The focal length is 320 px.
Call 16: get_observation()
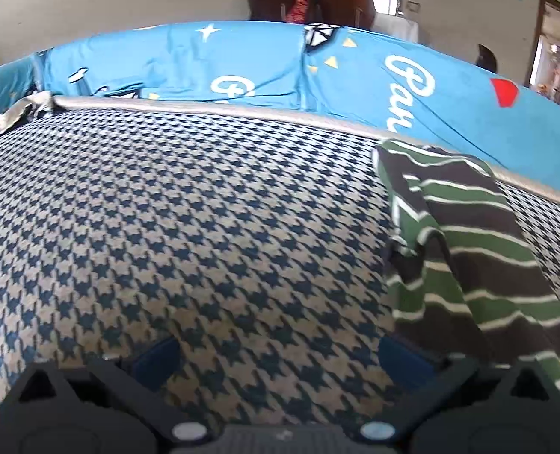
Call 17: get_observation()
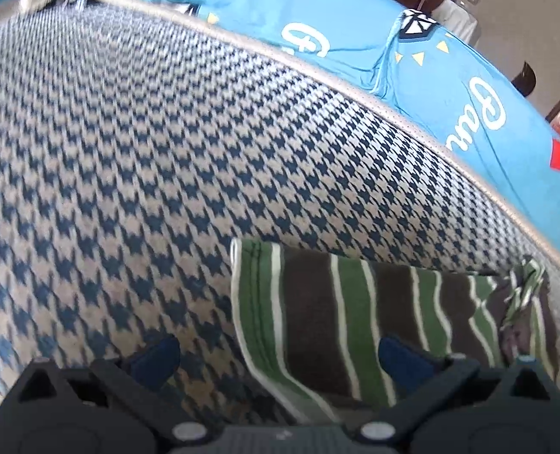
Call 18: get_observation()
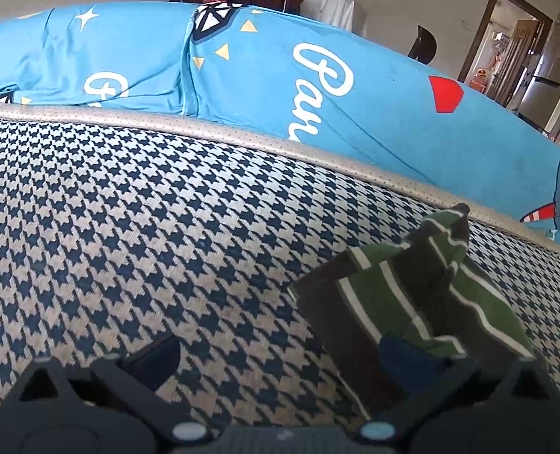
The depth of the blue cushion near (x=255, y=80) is 0.378 metres.
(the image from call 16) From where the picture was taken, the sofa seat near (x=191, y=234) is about 0.261 metres away.
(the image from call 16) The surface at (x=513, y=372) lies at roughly 0.066 metres from the camera.
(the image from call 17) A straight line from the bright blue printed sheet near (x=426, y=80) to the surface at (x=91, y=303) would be 0.495 metres long.
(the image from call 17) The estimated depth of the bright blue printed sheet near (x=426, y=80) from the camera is 0.411 metres.
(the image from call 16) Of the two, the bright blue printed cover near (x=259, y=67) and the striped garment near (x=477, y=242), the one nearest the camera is the striped garment.
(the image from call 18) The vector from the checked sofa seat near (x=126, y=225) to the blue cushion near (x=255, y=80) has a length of 0.246 metres.
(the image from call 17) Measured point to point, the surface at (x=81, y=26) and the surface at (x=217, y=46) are 0.227 metres apart.
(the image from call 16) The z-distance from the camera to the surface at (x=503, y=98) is 0.406 metres.
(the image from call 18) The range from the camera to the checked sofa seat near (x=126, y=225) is 0.249 metres.
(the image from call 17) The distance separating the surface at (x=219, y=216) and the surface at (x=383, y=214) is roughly 0.160 metres.
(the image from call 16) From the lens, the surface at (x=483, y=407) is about 0.056 metres away.
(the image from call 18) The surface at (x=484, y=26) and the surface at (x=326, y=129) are 4.028 metres apart.
